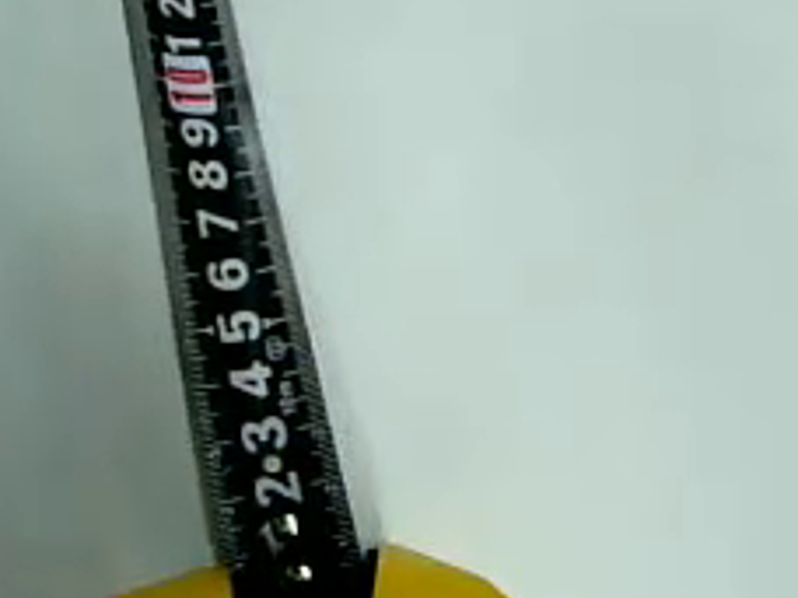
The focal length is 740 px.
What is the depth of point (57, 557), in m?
0.124
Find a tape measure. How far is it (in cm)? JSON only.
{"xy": [278, 512], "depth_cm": 11.2}
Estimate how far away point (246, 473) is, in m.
0.114
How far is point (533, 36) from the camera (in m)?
0.152
